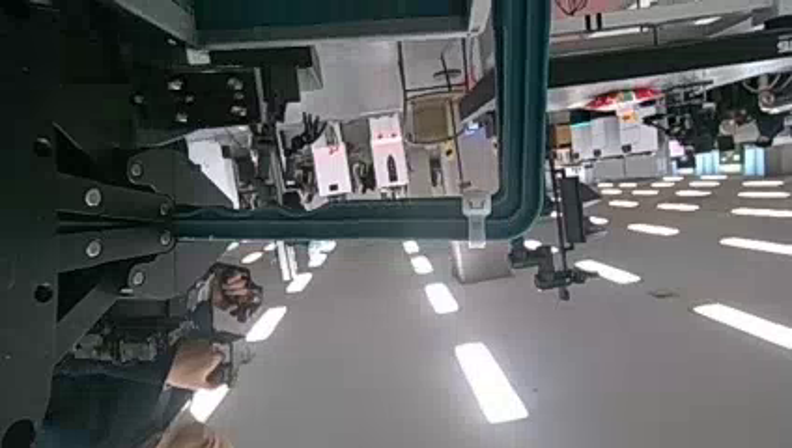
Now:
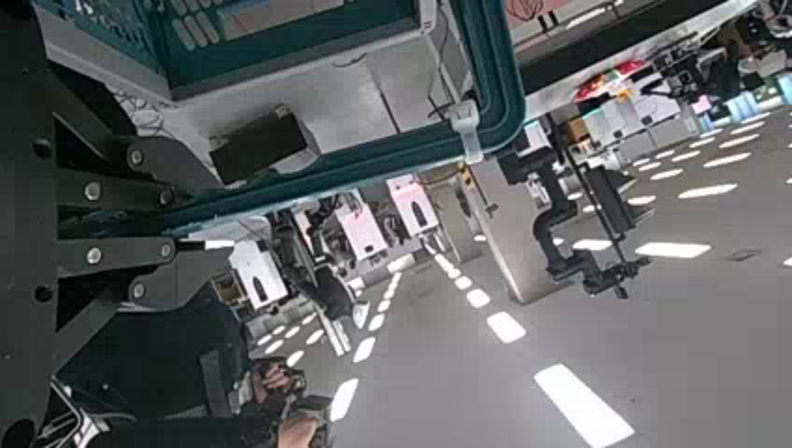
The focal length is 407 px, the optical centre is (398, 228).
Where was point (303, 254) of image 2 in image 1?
[276, 173]
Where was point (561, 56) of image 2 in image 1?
[593, 62]
